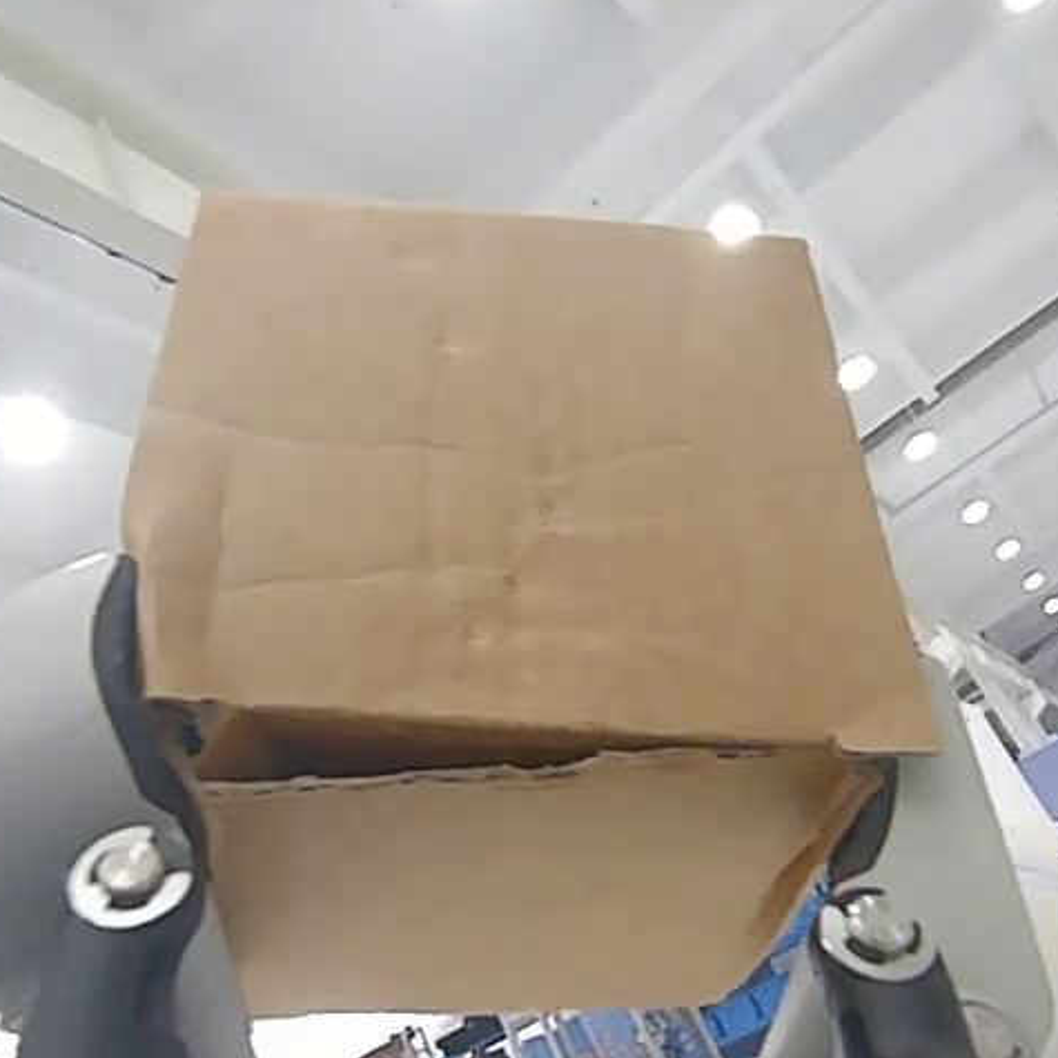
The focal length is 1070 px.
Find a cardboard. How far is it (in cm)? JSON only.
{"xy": [524, 613], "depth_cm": 10.6}
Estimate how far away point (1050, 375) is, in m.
8.098
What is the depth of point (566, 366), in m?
0.124
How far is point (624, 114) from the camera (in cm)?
677.2
